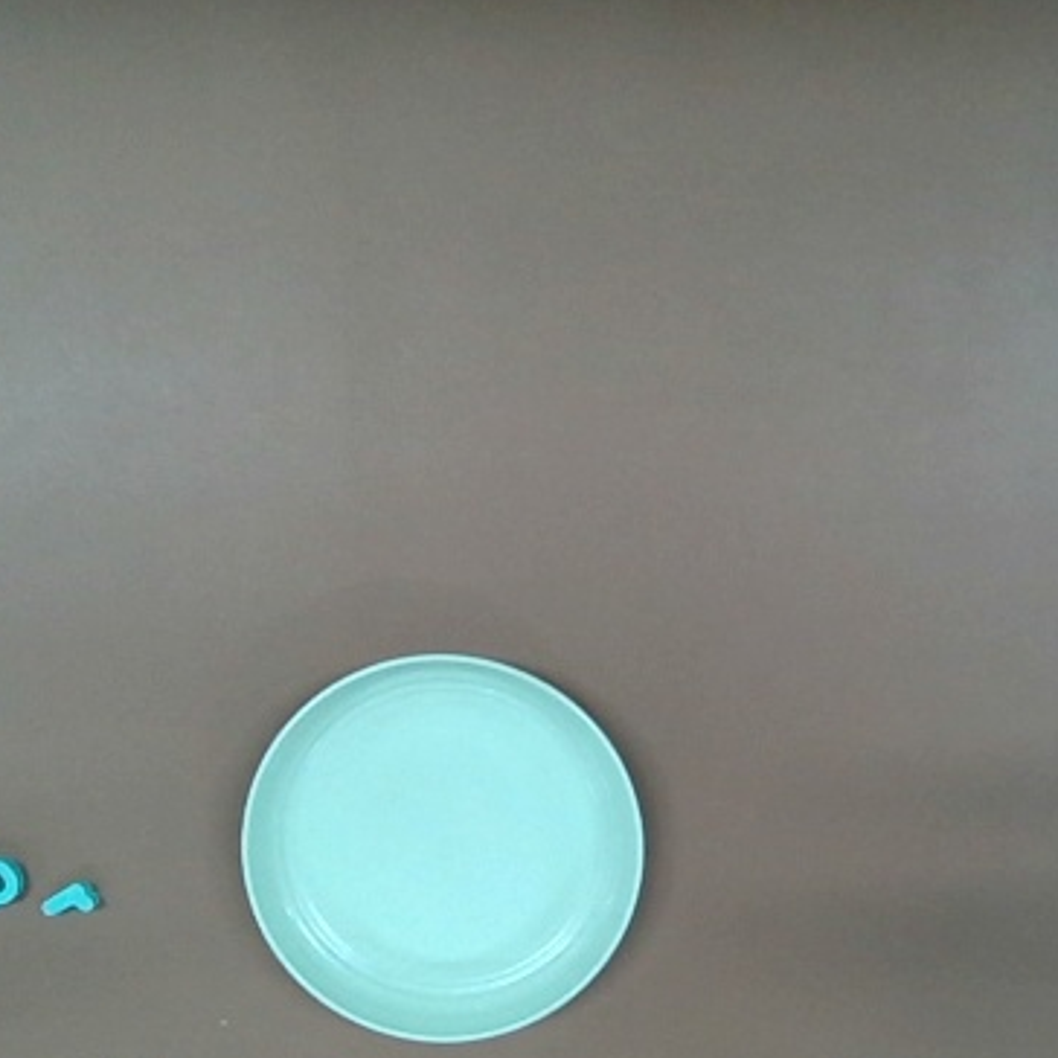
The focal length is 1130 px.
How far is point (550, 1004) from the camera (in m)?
0.569
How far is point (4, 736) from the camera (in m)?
0.571
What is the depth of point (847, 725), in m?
0.572
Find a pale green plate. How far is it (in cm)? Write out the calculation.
Pixel: (443, 815)
Endpoints: (242, 848), (640, 848)
Span in the image = 640 - 242 = 398 px
Actual span: about 19.7 cm
Depth = focal length * actual span / span in the image = 1130 * 19.7 / 398 = 55.9 cm
